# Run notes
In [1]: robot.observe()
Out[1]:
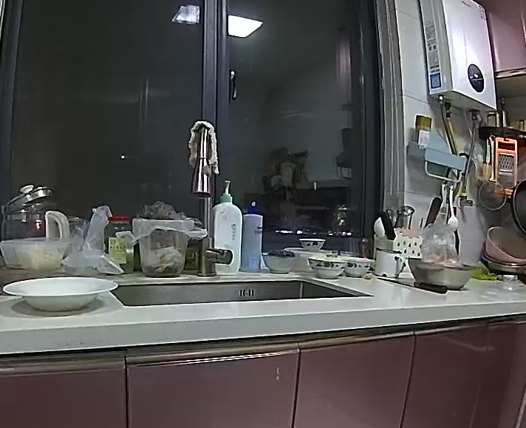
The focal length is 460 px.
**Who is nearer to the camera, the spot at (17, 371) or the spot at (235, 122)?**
The spot at (17, 371).

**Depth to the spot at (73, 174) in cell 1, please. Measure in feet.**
4.2 ft.

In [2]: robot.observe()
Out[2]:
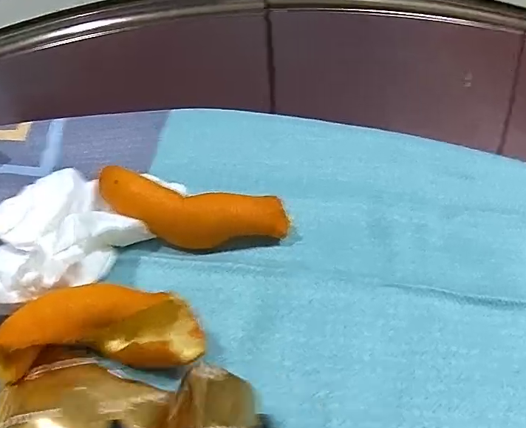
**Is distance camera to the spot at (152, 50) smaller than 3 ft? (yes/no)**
Yes.

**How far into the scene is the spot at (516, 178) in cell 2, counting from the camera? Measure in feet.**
0.7 ft.

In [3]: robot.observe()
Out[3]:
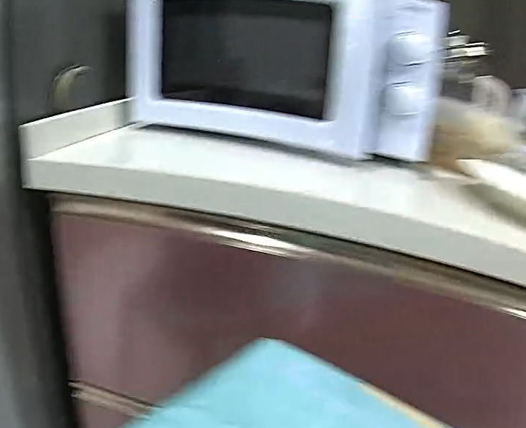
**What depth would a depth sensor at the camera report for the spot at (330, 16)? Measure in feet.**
1.8 ft.

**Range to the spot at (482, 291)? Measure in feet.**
1.5 ft.

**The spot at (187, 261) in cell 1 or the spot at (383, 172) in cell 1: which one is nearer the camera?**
The spot at (187, 261) in cell 1.

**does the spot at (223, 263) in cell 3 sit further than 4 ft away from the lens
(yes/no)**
No.

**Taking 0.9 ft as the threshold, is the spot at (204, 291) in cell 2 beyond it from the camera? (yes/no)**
No.

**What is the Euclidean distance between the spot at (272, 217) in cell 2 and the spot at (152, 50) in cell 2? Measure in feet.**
1.3 ft.

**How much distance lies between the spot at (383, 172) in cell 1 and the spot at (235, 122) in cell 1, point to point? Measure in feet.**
2.2 ft.

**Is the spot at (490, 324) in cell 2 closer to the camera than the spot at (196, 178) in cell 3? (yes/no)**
Yes.

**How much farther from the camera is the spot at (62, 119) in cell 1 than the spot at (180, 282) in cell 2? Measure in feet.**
3.7 ft.

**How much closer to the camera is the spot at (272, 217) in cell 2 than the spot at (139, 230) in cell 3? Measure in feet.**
1.1 ft.

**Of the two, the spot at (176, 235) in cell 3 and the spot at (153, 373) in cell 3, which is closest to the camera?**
The spot at (176, 235) in cell 3.

